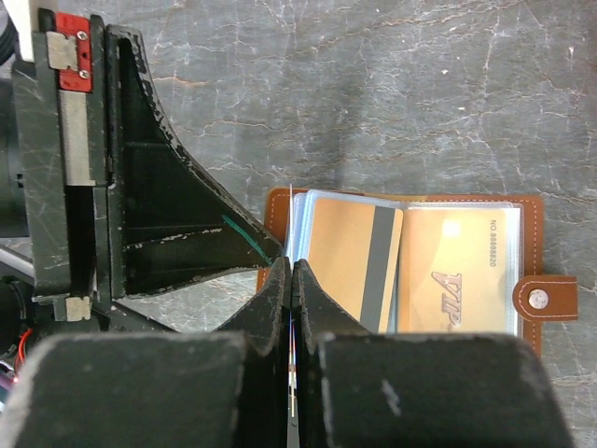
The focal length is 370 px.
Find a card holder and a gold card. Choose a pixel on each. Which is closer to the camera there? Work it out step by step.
Card holder: pixel (542, 298), depth ≈ 17.0 cm
Gold card: pixel (454, 252), depth ≈ 20.1 cm
Depths: 17.0 < 20.1
Closer to the camera: card holder
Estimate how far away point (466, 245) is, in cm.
19.9
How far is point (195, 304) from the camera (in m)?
0.264
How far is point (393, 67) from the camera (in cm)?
23.3
